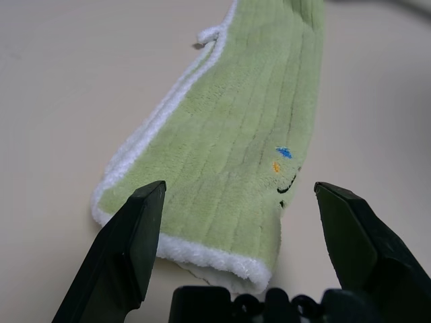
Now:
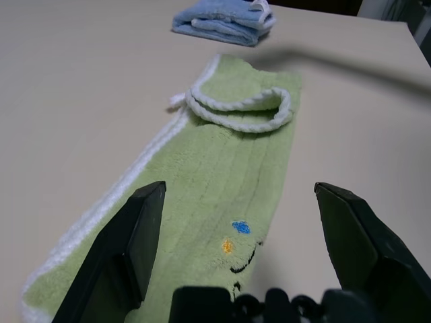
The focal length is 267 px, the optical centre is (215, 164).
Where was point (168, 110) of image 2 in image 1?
[195, 46]
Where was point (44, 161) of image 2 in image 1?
[79, 90]
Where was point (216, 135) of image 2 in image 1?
[251, 69]
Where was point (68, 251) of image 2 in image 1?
[124, 168]
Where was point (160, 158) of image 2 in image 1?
[198, 89]
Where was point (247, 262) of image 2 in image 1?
[290, 183]
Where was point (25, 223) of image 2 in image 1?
[74, 146]
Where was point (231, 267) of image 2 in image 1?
[277, 188]
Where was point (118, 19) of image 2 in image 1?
out of view
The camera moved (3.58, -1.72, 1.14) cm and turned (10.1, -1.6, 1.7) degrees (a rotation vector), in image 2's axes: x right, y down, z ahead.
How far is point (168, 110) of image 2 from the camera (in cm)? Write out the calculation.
In image 1: (195, 46)
Lens distortion: small
Without the rotation = (195, 46) rotated by (-10.1, 1.6, -1.7) degrees = (201, 99)
Disparity in x = 201 − 168 = 33 px
Pixels from centre = 201 − 215 = -14 px
Depth = (focal length × move right − pixels from centre × move ahead) / disparity = (267 × 3.58 − (-14) × 1.14) / 33 = (955.86 − (-15.96)) / 33 = 971.82 / 33 = 29.4 cm
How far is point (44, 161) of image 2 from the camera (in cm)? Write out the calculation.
In image 1: (79, 90)
Lens distortion: small
Without the rotation = (79, 90) rotated by (-10.1, 1.6, -1.7) degrees = (91, 143)
Disparity in x = 91 − 44 = 47 px
Pixels from centre = 91 − 215 = -124 px
Depth = (focal length × move right − pixels from centre × move ahead) / disparity = (267 × 3.58 − (-124) × 1.14) / 47 = (955.86 − (-141.36)) / 47 = 1097.22 / 47 = 23.3 cm
